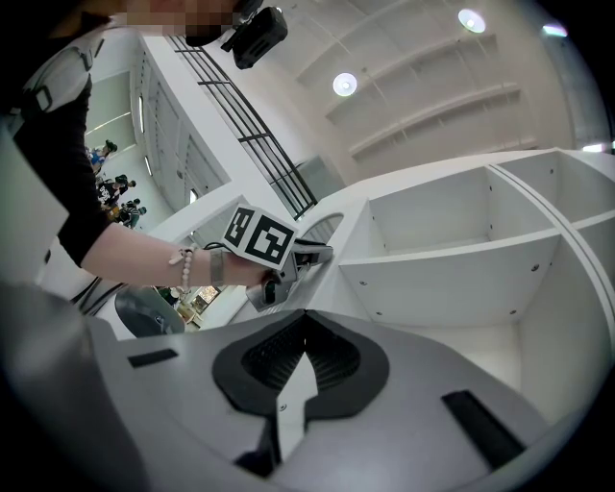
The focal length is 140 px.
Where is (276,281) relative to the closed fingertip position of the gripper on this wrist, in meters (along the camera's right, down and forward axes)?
(-0.042, 0.012, 0.112)

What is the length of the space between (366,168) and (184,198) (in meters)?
5.63

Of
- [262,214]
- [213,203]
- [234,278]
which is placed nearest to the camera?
[262,214]

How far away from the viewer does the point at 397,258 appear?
0.690ft

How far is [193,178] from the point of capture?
2.41 meters

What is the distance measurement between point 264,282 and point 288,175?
2614 mm

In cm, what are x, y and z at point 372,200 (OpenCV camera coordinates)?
(22.7, -13.9, 47.5)

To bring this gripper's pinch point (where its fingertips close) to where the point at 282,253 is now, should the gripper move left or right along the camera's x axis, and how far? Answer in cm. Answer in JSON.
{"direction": "left", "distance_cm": 2.8}

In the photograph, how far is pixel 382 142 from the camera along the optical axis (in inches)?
129.06

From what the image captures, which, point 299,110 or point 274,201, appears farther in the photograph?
point 299,110

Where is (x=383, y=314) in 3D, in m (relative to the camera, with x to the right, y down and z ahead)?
(0.192, 0.190, 0.316)

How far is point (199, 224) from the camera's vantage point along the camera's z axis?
51.29 inches

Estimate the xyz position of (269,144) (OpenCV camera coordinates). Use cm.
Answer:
(-70.4, -175.1, 233.6)

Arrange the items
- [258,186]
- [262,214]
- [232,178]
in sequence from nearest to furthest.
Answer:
[262,214]
[232,178]
[258,186]

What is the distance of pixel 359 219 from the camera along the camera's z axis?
39.5cm

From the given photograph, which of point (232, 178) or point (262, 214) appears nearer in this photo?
point (262, 214)

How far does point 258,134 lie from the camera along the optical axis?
216.2cm

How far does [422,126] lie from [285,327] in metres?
4.70

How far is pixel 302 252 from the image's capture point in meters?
0.23

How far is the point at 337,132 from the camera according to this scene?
369.0cm

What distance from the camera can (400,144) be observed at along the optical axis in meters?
3.06

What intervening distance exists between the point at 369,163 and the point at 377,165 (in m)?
0.24

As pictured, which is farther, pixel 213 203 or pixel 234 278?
pixel 213 203

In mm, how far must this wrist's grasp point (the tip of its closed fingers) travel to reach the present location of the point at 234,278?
146

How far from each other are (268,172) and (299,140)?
1.67 meters

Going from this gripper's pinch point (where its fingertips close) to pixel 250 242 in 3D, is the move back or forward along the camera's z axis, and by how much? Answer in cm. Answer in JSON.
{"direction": "forward", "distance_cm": 6.5}

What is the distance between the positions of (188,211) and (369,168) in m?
4.55
